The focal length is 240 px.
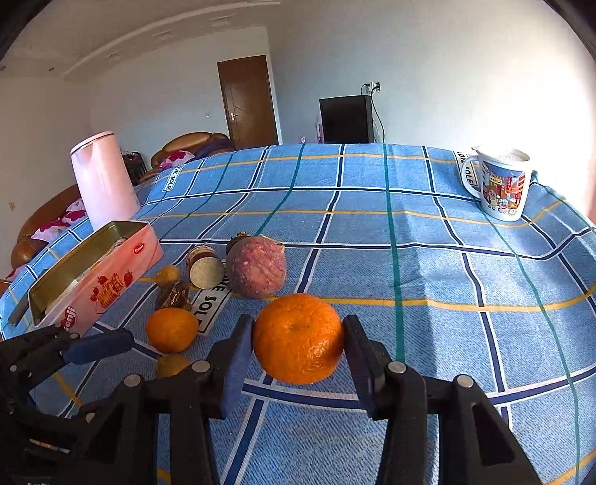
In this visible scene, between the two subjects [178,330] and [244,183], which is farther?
[244,183]

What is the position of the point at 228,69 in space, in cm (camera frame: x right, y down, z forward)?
(-123.1, -312.3, 332.4)

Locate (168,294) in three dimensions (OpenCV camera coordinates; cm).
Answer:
(-10.2, 4.0, 16.6)

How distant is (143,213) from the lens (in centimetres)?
44.3

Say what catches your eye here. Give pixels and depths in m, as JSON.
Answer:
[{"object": "pink kettle", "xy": [103, 180], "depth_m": 0.371}, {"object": "orange mandarin", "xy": [299, 338], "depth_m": 0.097}, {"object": "table", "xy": [411, 263], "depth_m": 0.197}, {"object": "tin box", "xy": [96, 279], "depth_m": 0.183}]

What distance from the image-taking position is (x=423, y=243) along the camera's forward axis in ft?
0.722

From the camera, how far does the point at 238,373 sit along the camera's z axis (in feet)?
0.266

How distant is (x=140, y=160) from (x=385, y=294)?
14.664 ft

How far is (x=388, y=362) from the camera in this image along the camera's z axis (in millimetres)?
79

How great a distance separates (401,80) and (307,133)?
1.944 metres

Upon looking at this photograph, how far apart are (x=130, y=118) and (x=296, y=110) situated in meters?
2.950

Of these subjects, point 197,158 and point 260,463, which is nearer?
point 260,463

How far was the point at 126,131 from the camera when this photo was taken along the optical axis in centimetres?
312.8

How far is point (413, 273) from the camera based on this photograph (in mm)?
187

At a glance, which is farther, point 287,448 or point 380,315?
point 380,315

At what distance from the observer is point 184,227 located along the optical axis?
33.0 centimetres

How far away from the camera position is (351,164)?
1.278 feet

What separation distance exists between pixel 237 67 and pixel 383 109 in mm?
3386
